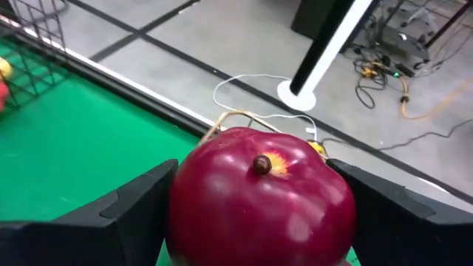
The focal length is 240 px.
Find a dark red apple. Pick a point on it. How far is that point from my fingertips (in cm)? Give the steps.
Where the fingertips would meet: pixel (259, 172), depth ~ 10.9 cm
Dark red apple: pixel (260, 196), depth ~ 6.9 cm
Forward = object depth - fingertip depth = 6.9 - 10.9 = -4.0 cm
Right of the fingertips ~ -0.4 cm
Down from the fingertips ~ 0.0 cm
Distance = sqrt(forward**2 + right**2 + down**2) = sqrt((-4.0)**2 + (-0.4)**2 + 0.0**2) = 4.0 cm
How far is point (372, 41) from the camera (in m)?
2.65
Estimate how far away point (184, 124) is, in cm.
37.2
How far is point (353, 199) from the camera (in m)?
0.08
